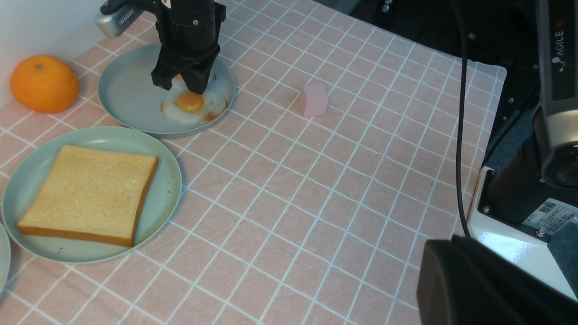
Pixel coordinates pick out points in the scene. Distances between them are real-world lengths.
| spatial distance pixel [537, 164] to pixel [167, 190] | 437 mm |
| pixel [200, 294] to pixel [273, 290] dist | 80 mm |
| pixel [234, 281] range from camera | 457 mm |
| pixel [537, 164] distance from lens | 462 mm |
